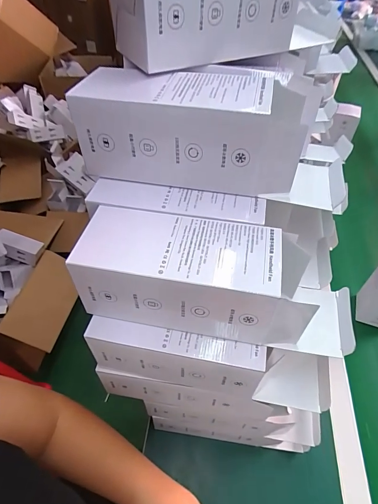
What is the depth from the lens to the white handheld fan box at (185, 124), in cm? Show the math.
Opposite edges: (68, 109), (306, 135)
Real span parallel to the image plane ≈ 21.7 cm
Apparent span = sqrt((306 - 68)^2 + (135 - 109)^2) = 239 px
Focal length ≈ 300 px
Distance = focal length * real span / apparent span = 300 * 21.7 / 239 = 27.2 cm
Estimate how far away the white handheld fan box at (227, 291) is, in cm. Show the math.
Opposite edges: (66, 262), (350, 311)
Real span parallel to the image plane ≈ 25.0 cm
Apparent span = sqrt((350 - 66)^2 + (311 - 262)^2) = 288 px
Distance = focal length * real span / apparent span = 300 * 25.0 / 288 = 26.0 cm
